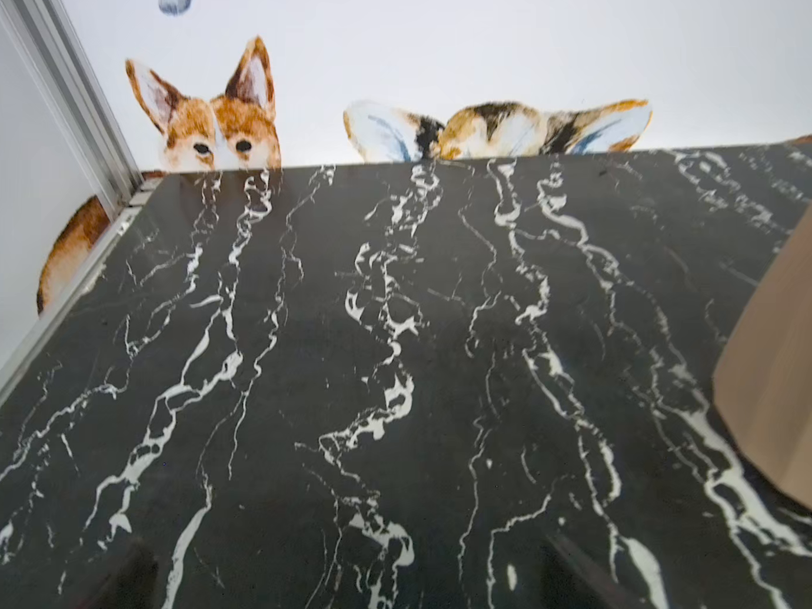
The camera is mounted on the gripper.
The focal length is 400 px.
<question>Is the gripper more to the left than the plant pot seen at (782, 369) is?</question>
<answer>yes</answer>
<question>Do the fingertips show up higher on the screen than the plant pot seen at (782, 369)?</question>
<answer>no</answer>
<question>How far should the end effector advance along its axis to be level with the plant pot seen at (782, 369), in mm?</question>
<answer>about 68 millimetres</answer>
